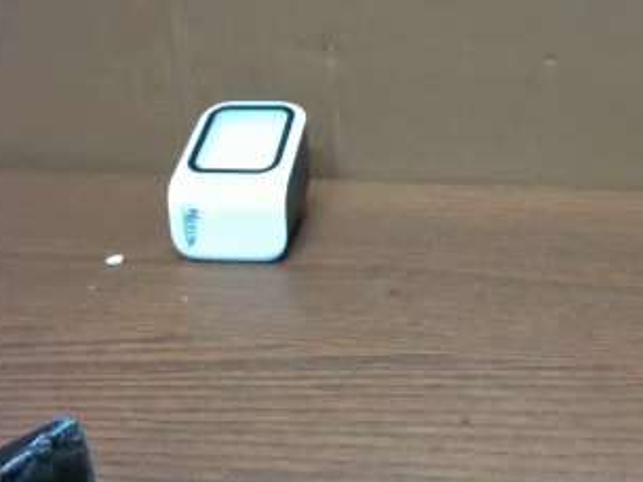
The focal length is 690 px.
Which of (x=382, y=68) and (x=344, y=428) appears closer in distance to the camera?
(x=344, y=428)

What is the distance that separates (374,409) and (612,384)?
0.438 ft

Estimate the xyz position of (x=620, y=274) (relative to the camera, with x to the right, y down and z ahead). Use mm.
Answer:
(214, 25, 465)

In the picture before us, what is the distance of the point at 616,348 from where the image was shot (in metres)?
0.395

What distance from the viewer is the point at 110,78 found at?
684 millimetres

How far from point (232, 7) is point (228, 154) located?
165 millimetres

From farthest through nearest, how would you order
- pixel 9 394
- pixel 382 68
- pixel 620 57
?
pixel 382 68
pixel 620 57
pixel 9 394

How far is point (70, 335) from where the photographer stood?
46.5 centimetres

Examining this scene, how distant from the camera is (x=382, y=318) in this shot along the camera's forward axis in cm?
44.7

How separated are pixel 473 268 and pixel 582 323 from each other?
97 mm

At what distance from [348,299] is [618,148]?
0.291 meters

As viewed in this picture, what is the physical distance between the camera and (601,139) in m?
0.575

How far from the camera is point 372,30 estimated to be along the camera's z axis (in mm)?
590

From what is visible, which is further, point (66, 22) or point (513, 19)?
point (66, 22)

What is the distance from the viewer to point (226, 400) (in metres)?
0.391

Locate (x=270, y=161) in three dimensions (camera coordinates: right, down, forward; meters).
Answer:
(-0.036, -0.061, 0.524)

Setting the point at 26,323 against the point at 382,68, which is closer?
the point at 26,323

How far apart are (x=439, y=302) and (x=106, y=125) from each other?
41.6 cm

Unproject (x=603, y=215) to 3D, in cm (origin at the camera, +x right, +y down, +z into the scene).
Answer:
(23.7, -2.1, 54.7)

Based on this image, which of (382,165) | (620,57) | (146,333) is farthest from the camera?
(382,165)

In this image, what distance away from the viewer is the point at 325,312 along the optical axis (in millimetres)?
461

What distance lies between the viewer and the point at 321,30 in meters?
0.603

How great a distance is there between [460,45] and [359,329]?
0.916ft
